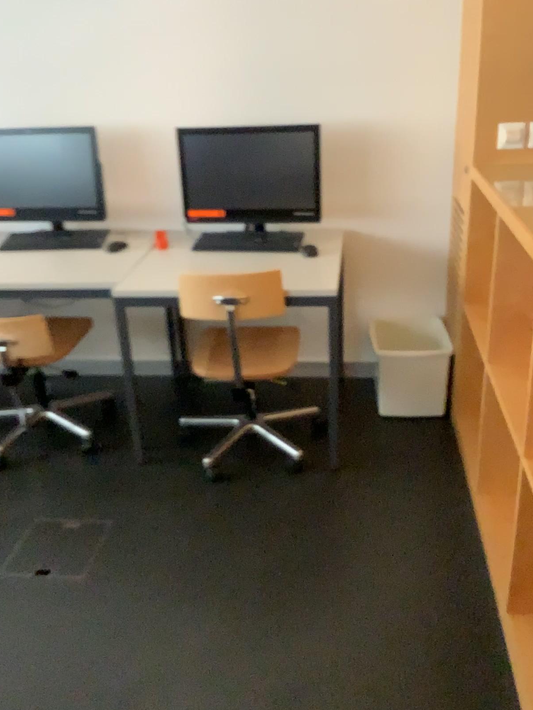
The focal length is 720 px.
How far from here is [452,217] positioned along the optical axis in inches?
112

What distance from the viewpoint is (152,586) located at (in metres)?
2.21

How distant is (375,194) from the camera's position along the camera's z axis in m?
3.09

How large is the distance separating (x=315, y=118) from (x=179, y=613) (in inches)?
79.9

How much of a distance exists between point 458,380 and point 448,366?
0.28 ft

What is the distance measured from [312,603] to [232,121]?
1.98 metres

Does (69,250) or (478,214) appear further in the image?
(69,250)

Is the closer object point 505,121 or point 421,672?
point 421,672

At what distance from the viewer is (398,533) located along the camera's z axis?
2.37 meters

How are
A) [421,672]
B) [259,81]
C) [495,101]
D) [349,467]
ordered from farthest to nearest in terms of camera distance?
[259,81], [349,467], [495,101], [421,672]

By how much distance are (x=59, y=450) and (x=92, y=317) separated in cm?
57

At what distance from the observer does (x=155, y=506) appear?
2574 millimetres

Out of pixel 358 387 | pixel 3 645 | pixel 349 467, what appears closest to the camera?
pixel 3 645

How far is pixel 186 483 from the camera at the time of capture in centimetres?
270

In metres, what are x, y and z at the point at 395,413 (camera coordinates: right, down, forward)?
(0.55, 0.25, 3.06)

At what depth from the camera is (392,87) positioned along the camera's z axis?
2.90 meters

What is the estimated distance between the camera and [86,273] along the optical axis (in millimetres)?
2754

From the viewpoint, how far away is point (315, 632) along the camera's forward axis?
6.59ft

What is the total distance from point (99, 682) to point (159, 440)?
119 centimetres

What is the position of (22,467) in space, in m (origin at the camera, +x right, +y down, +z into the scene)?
(-0.96, 0.44, 2.86)

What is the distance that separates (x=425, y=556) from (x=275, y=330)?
1027 millimetres

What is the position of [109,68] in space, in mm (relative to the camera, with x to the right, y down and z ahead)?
(-668, -1221, 2999)

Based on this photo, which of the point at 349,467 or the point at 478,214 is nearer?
the point at 478,214
